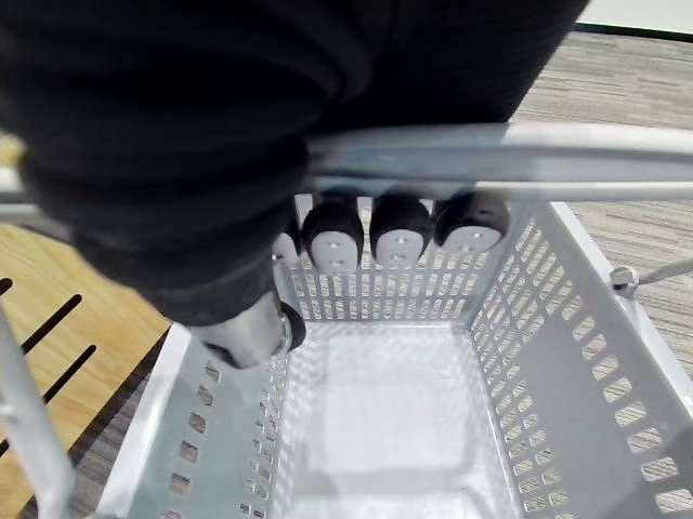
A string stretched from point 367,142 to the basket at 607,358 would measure twenty centimetres.
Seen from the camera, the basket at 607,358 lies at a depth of nineteen centimetres.
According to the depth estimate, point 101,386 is sixty-two centimetres from the camera.
